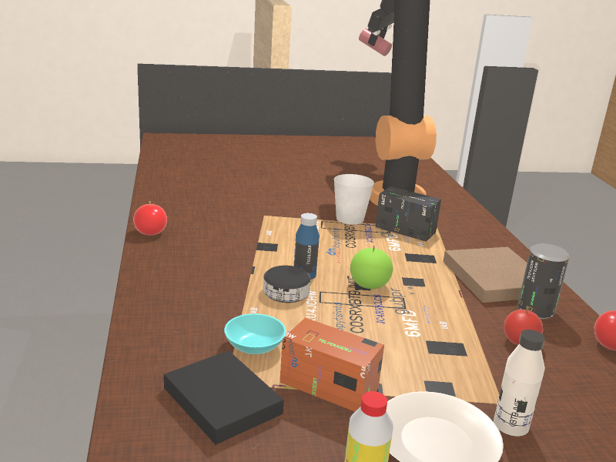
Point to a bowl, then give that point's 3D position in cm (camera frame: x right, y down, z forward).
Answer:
[255,333], at (-8.5, 16.4, 107.5)

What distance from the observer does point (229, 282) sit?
1233mm

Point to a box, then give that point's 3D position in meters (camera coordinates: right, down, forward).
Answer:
(330, 363), at (0.031, 0.182, 0.914)

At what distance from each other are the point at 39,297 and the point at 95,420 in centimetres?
194.5

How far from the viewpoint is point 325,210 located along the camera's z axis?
1.587 m

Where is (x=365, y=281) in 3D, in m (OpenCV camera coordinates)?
(0.105, 0.092, 1.215)

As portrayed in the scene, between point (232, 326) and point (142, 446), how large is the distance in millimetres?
266

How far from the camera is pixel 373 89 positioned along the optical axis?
7.001 ft

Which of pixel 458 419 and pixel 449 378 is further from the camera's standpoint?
pixel 449 378

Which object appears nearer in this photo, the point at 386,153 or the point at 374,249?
the point at 374,249

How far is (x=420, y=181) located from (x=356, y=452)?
114.9cm

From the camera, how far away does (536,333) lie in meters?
0.871

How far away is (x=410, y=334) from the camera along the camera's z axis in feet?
3.652

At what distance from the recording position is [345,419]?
2.981ft

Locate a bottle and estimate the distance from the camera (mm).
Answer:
[520,385], 869 mm

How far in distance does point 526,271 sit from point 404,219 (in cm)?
34.7

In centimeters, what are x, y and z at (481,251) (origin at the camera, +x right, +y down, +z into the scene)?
(35.7, 4.2, 137.1)

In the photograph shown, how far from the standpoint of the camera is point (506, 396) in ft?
2.916

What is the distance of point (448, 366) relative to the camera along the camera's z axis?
103.6 cm

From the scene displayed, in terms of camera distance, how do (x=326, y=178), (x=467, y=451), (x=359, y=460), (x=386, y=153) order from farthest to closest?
(x=326, y=178)
(x=386, y=153)
(x=467, y=451)
(x=359, y=460)
